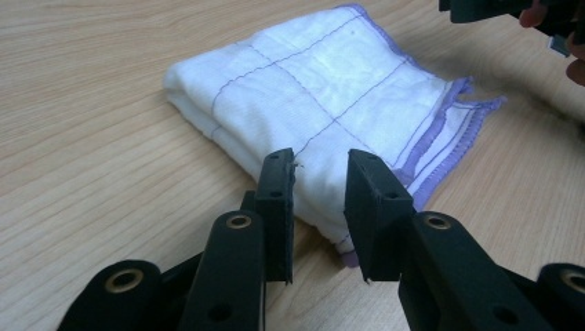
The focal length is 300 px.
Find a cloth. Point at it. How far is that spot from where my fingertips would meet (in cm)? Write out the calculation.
Where the fingertips would meet: pixel (318, 185), depth ≈ 11.4 cm
Cloth: pixel (315, 88), depth ≈ 16.1 cm
Ahead = object depth − fingertip depth = 16.1 − 11.4 = 4.7 cm
Right of the fingertips ≈ 0.3 cm
Down from the fingertips ≈ -4.9 cm
Straight-line distance = √(ahead² + right² + down²) = √(4.7² + 0.3² + (-4.9)²) = 6.8 cm
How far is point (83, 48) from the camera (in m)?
0.17
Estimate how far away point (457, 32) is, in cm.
29.3
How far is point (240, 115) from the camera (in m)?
0.14
